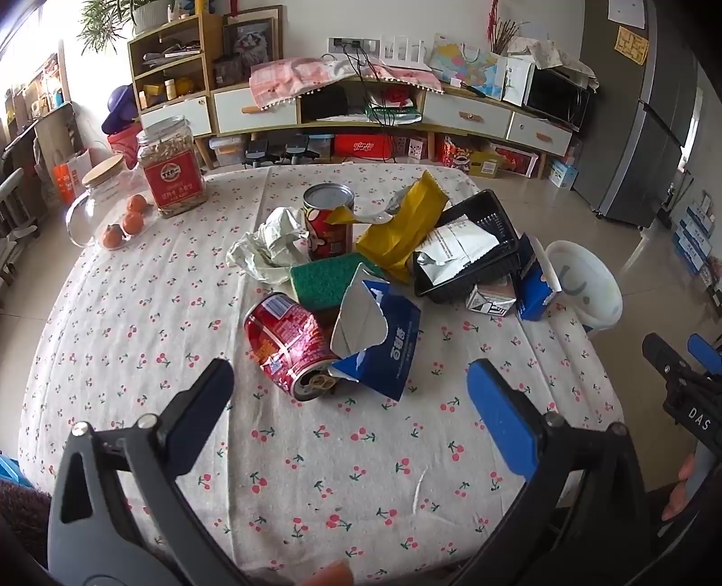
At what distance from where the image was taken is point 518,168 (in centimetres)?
128.5

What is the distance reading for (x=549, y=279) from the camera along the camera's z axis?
0.233 m

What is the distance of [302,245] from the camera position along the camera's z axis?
32.1cm

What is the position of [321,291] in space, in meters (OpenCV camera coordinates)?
(-0.026, 0.007, 0.256)

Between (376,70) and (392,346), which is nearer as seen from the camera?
(392,346)

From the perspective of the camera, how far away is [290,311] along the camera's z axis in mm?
222

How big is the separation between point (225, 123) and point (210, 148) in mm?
154

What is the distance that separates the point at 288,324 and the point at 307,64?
1.216m

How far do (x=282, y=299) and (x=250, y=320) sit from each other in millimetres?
33

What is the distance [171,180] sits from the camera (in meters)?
0.339

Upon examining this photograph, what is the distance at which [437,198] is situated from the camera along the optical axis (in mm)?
294

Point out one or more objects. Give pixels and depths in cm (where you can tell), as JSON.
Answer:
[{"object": "upright can", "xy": [328, 221], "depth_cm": 24.6}, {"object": "silver wrapper", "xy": [451, 250], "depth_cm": 25.0}, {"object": "cherry-print tablecloth", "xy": [181, 316], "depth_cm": 25.9}, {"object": "glass jug", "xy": [97, 199]}]

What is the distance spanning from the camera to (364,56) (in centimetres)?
92.6

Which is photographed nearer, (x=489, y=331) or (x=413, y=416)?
(x=413, y=416)

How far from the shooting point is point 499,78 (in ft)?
3.284

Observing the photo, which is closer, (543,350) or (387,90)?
(543,350)

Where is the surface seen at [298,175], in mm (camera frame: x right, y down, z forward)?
(-89, -192, 459)

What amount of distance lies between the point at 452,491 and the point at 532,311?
20.2 cm
